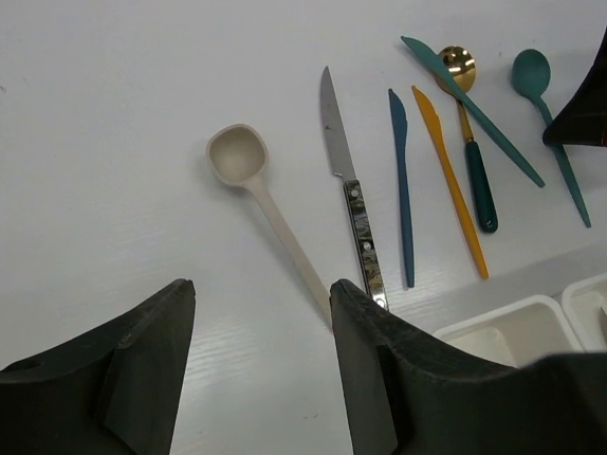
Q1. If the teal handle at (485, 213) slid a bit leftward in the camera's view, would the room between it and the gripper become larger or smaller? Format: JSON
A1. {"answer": "smaller"}

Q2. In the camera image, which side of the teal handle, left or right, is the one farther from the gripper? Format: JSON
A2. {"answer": "right"}

